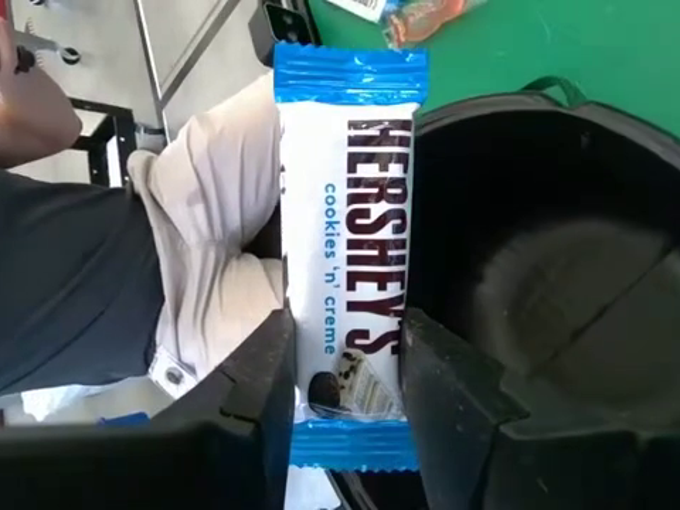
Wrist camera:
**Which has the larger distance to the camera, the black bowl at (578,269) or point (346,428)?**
The black bowl at (578,269) lies farther out.

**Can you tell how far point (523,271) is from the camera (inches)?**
About 10.5 inches from the camera.

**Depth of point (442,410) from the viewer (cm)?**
7.9 centimetres.

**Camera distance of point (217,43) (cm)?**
Close to 206.7 centimetres.

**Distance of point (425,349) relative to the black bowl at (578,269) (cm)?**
19.8 centimetres

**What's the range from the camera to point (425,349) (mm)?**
Roughly 84 millimetres from the viewpoint.

